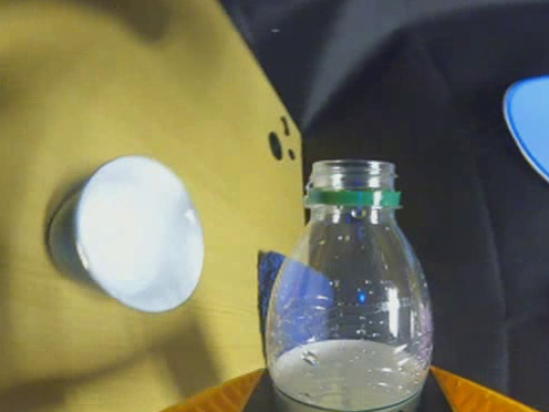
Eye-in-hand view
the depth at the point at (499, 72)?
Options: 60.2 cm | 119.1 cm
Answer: 60.2 cm
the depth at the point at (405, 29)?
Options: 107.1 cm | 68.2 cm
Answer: 68.2 cm
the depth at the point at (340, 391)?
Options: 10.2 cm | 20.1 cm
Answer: 10.2 cm
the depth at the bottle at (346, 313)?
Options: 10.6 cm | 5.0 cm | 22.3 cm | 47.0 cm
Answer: 10.6 cm
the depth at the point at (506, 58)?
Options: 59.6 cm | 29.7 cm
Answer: 59.6 cm
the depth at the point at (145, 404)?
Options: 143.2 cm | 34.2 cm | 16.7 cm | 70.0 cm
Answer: 16.7 cm
